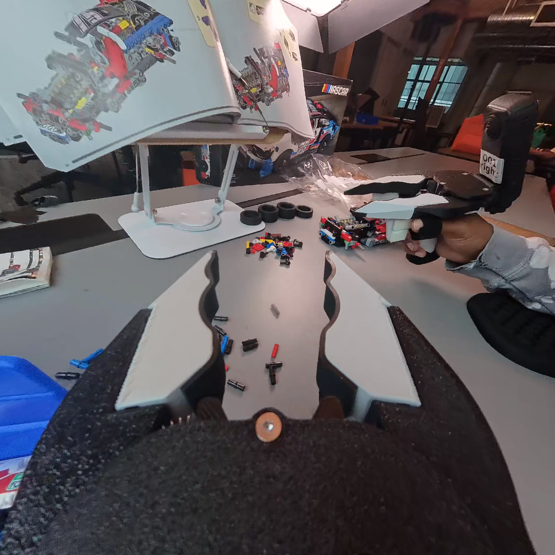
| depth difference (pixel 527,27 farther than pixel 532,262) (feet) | 12.8 |
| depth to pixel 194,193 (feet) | 1.8 |
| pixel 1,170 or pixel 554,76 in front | pixel 1,170 |
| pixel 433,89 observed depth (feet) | 16.1 |
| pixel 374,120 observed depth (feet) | 11.1 |
